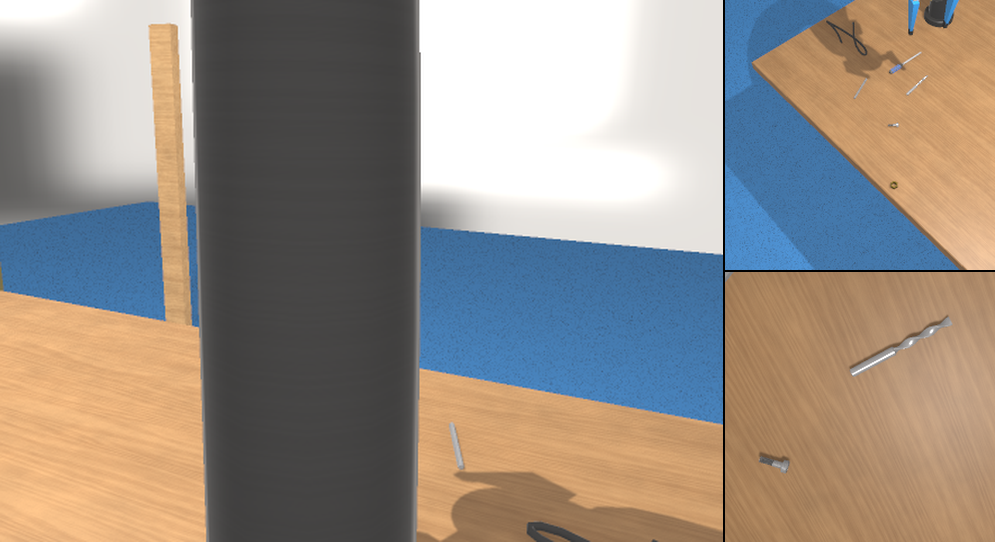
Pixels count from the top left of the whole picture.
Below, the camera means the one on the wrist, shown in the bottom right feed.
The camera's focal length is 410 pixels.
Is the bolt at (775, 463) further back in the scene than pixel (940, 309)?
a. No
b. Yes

b

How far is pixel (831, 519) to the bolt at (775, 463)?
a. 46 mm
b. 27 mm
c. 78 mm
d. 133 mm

c

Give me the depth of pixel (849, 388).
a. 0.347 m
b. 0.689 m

a

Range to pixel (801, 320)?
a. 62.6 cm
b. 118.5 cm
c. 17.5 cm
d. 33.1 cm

d

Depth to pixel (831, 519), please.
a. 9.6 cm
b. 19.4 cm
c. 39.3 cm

c

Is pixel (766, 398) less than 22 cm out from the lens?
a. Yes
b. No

b

